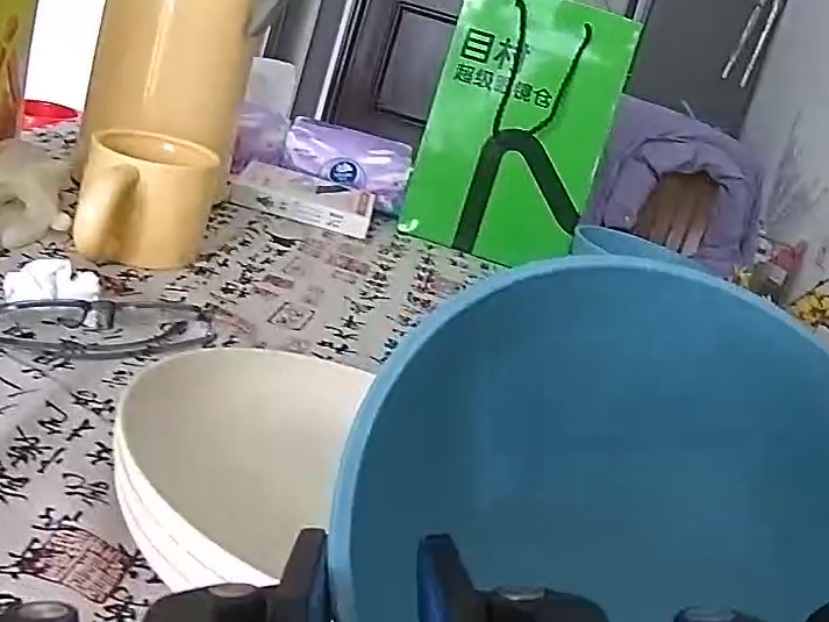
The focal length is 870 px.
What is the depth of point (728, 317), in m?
0.204
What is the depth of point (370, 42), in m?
5.166
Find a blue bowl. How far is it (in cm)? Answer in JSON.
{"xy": [627, 434], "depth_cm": 21.5}
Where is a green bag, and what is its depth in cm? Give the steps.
Location: (511, 144)
Endpoints: (434, 99), (600, 152)
Size in pixels = √((600 − 434)² + (152 − 99)²) = 174 px
Actual size ≈ 17.5 cm
Depth = focal length × actual size ÷ size in pixels = 870 × 17.5 ÷ 174 = 87.5 cm
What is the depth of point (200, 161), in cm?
64.5
